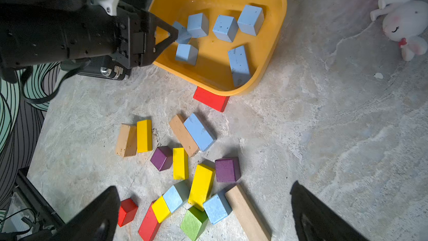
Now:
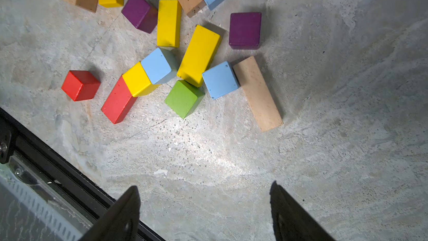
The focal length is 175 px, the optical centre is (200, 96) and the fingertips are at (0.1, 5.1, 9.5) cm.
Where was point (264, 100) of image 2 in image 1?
[251, 221]
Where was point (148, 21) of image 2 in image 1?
[166, 164]
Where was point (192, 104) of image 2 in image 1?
[199, 229]
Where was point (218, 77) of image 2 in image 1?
[214, 207]
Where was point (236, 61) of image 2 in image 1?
[228, 188]
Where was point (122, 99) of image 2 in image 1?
[152, 224]
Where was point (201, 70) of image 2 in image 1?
[203, 198]
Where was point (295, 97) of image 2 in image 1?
[276, 216]
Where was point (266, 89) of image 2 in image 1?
[251, 212]
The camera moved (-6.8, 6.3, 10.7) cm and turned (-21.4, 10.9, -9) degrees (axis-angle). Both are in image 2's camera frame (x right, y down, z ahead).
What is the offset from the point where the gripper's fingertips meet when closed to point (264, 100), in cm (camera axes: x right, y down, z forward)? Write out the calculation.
In image 1: (251, 221)
Lens distortion: small
Without the rotation = (251, 221) rotated by (21.4, -10.9, 9) degrees = (199, 141)
Disparity in x = 199 - 264 = -65 px
Pixels from centre = 199 - 200 = -1 px
Depth = (focal length × move right - pixels from centre × move ahead) / disparity = (175 × (-6.8) - (-1) × 10.7) / (-65) = (-1190 - (-10.7)) / (-65) = -1179.3 / (-65) = 18.1 cm
Right of the camera = (x - centre x) × depth / focal length = (264 - 200) × 18.1 / 175 = 6.6 cm
Down from the camera = (y - centre y) × depth / focal length = (100 - 96) × 18.1 / 175 = 0.4 cm
From the fingertips = (right, down, depth) - fingertips = (6.6, 0.4, 18.1) - (0.1, 5.1, 9.5) = (6.5, -4.7, 8.6) cm
Would closing now pinch that exact spot? no
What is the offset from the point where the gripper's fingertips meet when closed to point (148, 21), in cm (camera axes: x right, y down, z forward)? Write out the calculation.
In image 1: (166, 164)
Lens distortion: small, but non-square pixels can throw off triangulation
Depth ≈ 20.8 cm
Right of the camera ≈ -6.3 cm
Down from the camera ≈ -8.3 cm
From the fingertips = (right, down, depth) - fingertips = (-6.3, -8.3, 20.8) - (0.1, 5.1, 9.5) = (-6.4, -13.4, 11.3) cm
Would closing now pinch that exact spot? no
